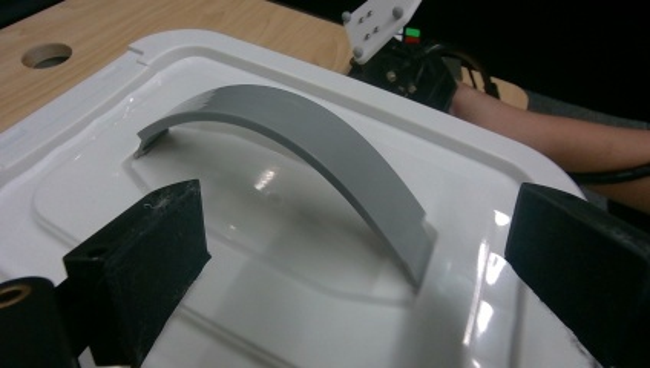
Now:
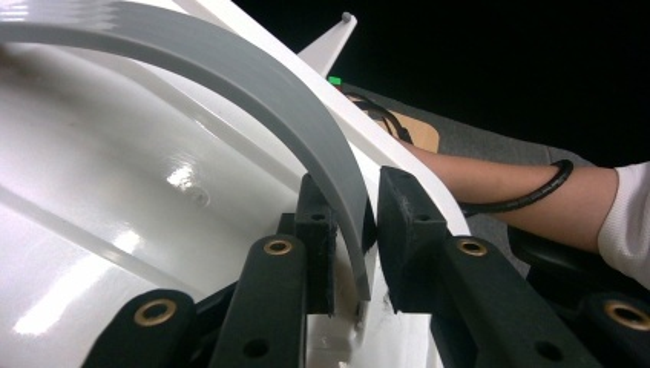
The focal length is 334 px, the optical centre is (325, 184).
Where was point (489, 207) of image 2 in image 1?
[593, 178]
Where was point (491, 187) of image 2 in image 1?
[598, 153]
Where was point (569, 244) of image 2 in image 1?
out of view
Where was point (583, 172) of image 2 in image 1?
out of view
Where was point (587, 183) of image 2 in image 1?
out of view
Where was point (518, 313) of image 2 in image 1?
on the gripper
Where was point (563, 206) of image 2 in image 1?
out of view
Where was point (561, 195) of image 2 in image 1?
out of view
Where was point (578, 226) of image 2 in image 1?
out of view
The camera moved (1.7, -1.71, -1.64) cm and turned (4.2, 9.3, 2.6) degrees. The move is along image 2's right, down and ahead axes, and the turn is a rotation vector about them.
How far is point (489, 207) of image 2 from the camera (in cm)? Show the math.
Match in image 1: (593, 178)
Lens distortion: small
With the camera's turn undone = (593, 178) rotated by (-4.2, -9.3, -2.6) degrees = (514, 192)
Disparity in x = 514 - 489 = 25 px
Pixels from centre = 514 - 325 = 189 px
Depth = (focal length × move right - pixels from centre × move ahead) / disparity = (334 × 1.7 - 189 × (-1.64)) / 25 = (567.8 - (-309.96)) / 25 = 877.76 / 25 = 35.1 cm
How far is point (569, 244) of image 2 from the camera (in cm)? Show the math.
Match in image 1: out of view, so can't triangulate
Estimated depth ≈ 35.8 cm
